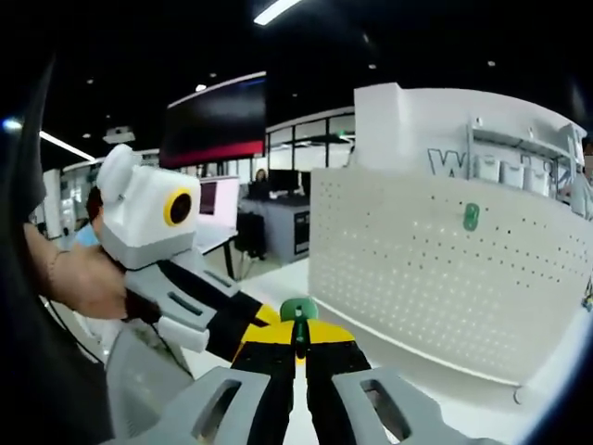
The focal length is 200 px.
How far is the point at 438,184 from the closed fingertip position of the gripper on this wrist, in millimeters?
287

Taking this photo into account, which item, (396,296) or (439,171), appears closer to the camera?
(396,296)

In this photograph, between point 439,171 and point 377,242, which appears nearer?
point 377,242

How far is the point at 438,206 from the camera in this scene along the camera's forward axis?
0.27m

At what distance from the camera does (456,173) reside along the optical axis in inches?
73.58

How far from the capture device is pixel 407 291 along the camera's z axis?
0.34 meters

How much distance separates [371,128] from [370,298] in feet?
8.83

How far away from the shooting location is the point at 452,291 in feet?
0.86

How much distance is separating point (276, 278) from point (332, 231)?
0.32 metres

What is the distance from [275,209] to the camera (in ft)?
8.43

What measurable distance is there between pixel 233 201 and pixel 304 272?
40.9 centimetres

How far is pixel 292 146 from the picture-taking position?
4.56 meters

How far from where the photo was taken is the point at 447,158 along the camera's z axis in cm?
191.9

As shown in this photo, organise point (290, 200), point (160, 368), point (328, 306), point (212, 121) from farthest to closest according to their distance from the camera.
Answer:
1. point (290, 200)
2. point (212, 121)
3. point (328, 306)
4. point (160, 368)

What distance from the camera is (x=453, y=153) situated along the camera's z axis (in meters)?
1.83

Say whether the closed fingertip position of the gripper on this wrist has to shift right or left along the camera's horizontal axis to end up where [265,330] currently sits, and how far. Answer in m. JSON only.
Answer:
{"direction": "left", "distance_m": 0.029}

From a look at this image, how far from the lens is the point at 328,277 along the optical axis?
1.623 ft

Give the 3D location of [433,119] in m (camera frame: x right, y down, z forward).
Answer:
(1.811, -1.501, 1.897)

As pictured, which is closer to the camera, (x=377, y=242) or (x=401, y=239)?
(x=401, y=239)

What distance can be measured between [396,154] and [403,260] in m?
2.44

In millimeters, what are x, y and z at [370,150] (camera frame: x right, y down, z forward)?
(993, -1115, 2499)

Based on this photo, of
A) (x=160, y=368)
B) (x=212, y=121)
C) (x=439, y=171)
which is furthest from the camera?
(x=439, y=171)

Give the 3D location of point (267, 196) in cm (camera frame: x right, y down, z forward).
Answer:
(-49.5, -50.7, 292.9)

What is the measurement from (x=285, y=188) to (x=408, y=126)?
6.917 feet

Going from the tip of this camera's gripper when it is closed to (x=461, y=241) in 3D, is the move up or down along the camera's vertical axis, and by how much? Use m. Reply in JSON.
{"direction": "up", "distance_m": 0.035}

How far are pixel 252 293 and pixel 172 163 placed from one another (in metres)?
0.69

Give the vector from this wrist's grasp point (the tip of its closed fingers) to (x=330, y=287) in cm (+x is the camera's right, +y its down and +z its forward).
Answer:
(6.9, 9.8, 37.0)
